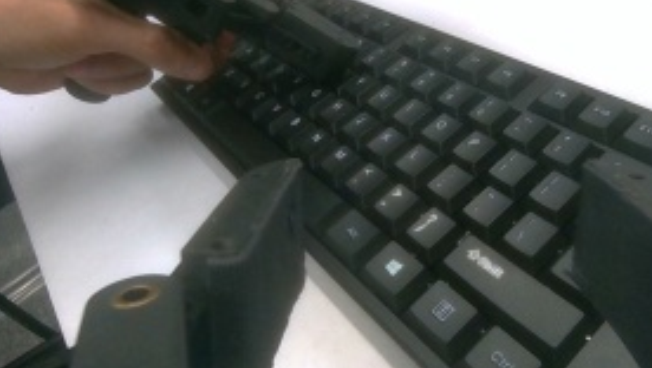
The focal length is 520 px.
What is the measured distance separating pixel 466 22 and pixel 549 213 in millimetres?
168

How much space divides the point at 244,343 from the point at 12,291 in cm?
141.5

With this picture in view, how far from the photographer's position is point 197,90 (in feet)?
0.99

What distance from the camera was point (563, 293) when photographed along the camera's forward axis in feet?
0.49

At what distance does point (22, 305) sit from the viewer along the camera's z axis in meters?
1.24

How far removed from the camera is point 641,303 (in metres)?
0.07

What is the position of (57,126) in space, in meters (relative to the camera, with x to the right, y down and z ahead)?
(-0.178, -0.040, 0.369)

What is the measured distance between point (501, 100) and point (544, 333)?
10.9 centimetres

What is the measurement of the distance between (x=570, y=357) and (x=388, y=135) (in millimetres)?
113

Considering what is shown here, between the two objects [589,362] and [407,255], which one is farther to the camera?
[407,255]

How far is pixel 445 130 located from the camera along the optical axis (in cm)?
20.6

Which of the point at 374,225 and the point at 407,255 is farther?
the point at 374,225

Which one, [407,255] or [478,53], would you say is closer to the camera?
[407,255]

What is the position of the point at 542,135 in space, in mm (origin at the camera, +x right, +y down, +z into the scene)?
(83, -18, 187)

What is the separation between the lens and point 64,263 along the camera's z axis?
268 mm

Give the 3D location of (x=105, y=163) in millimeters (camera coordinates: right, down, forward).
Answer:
(-126, -12, 316)

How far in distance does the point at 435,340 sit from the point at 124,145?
0.24 m

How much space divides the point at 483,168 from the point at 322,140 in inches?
2.97

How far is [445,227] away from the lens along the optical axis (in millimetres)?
176

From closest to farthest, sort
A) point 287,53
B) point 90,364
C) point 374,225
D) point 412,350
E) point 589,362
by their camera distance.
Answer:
point 90,364 → point 589,362 → point 412,350 → point 374,225 → point 287,53

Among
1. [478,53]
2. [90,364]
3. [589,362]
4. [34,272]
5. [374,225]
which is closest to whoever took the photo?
[90,364]

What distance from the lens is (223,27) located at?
0.23 meters

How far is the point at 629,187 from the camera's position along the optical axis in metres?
0.08
